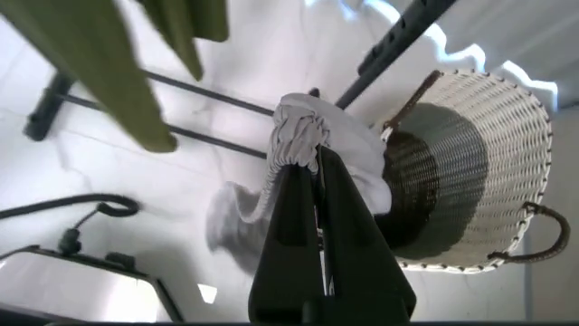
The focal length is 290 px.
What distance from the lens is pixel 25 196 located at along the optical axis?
75.2 centimetres

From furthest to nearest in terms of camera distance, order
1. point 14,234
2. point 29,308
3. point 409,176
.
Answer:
point 409,176 → point 14,234 → point 29,308

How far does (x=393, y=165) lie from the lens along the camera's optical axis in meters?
0.962

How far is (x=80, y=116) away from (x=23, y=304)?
0.512m

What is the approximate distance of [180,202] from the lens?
83.3 centimetres

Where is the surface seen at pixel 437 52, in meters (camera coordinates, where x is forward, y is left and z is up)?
(1.165, -0.600, 0.437)

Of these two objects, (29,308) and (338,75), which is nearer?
(29,308)

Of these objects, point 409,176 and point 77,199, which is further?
point 409,176

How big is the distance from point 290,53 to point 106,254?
32.61 inches

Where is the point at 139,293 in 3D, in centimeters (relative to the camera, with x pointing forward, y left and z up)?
(54.4, 27.6, -24.8)

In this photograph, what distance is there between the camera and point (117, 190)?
2.637ft

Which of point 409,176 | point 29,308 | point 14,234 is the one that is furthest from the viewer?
point 409,176

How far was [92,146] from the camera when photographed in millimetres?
816

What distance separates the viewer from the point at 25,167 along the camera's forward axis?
2.517 ft

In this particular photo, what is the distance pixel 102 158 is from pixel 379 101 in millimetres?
907

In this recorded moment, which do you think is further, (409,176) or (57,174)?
(409,176)

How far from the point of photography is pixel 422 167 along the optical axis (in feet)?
2.941

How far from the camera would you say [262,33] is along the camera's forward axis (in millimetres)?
1017

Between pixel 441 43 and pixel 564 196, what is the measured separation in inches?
27.52

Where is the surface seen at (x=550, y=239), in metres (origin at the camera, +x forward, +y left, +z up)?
(0.986, -0.898, -0.267)

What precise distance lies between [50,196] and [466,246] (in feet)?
3.313

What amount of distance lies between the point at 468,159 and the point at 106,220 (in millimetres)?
977

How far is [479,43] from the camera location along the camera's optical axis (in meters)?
1.115
